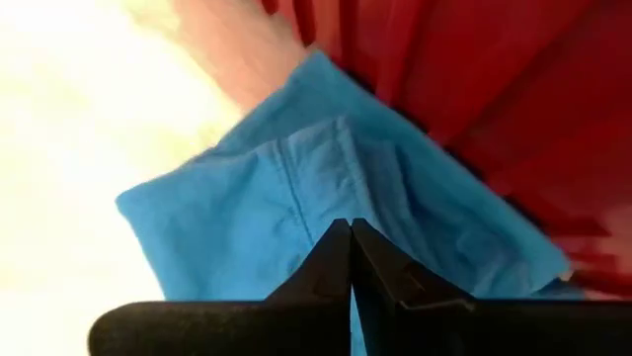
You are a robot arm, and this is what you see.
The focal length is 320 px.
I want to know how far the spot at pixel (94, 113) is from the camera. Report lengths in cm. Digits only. 20.3
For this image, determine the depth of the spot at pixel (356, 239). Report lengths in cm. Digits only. 8.8
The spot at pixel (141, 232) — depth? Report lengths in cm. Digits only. 15.0
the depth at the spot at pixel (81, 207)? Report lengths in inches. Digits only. 7.4
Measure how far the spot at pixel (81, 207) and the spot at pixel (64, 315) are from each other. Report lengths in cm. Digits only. 6.0
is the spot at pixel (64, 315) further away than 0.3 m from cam No
